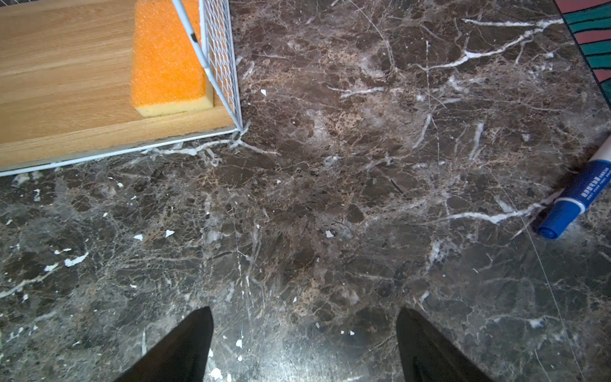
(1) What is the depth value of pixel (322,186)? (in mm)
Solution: 210 millimeters
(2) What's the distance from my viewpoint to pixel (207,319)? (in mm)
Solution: 89 millimeters
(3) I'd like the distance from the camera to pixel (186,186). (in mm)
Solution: 211 millimeters
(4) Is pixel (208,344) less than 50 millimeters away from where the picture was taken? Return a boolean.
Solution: False
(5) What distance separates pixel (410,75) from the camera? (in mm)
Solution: 237 millimeters
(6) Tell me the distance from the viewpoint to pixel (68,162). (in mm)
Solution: 215 millimeters
